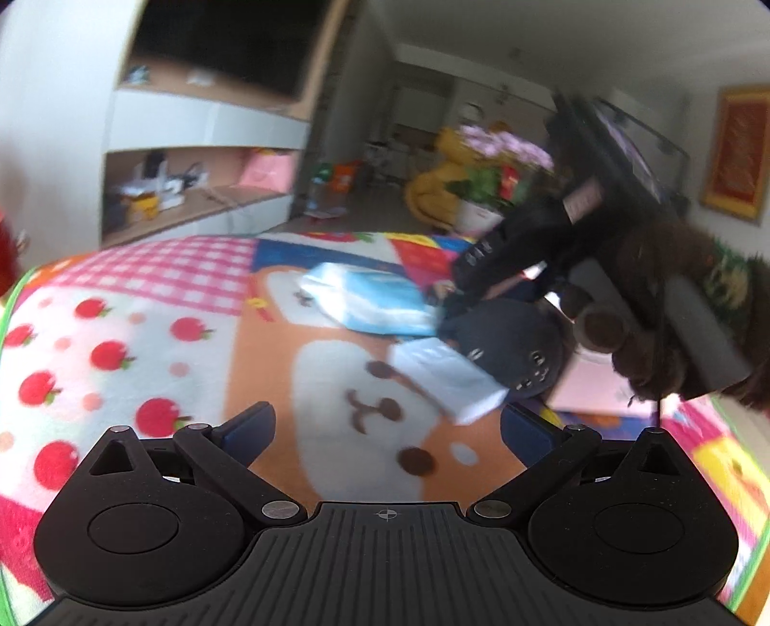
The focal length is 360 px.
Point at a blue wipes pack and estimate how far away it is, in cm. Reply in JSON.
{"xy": [371, 301], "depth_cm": 27.8}
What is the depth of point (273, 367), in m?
0.232
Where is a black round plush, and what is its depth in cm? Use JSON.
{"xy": [510, 352], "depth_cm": 24.6}
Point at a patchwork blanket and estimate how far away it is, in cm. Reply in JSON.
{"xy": [193, 347], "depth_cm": 22.1}
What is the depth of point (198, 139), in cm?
119.7
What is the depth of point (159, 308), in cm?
24.1
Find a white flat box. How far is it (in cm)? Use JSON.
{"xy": [445, 383], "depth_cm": 24.4}
